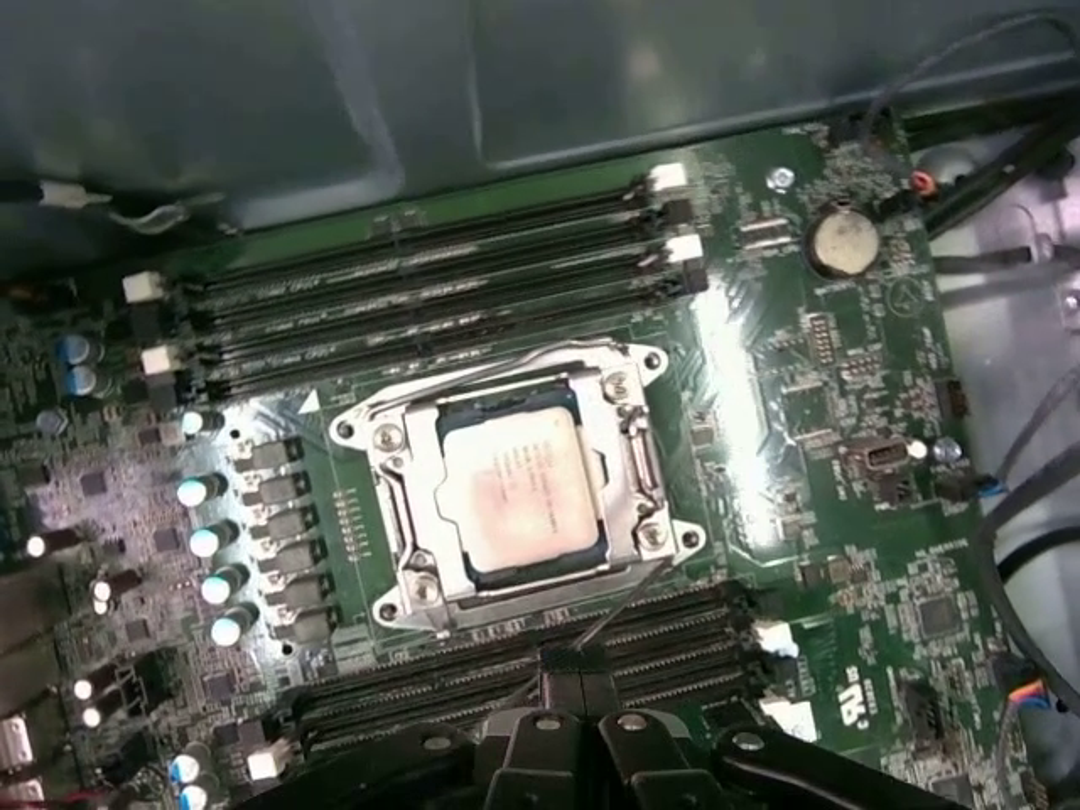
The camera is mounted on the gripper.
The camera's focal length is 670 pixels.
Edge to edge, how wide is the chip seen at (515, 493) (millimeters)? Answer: 44 mm
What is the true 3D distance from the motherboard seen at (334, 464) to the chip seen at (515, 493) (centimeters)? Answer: 5.4 cm
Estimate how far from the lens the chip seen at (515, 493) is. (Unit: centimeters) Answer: 19.4 cm
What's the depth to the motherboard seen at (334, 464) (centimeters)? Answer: 19.9 cm
